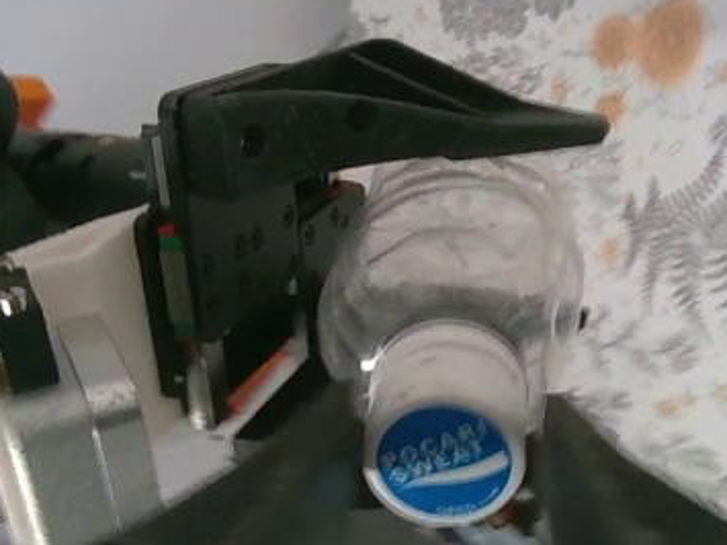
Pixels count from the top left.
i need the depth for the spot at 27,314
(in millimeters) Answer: 164 millimeters
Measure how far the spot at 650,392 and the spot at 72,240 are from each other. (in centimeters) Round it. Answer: 35 centimeters
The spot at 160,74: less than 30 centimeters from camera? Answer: No
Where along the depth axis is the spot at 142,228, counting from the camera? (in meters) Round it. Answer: 0.19 meters
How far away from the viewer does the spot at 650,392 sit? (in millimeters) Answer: 442 millimeters
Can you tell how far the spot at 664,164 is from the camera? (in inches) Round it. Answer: 17 inches
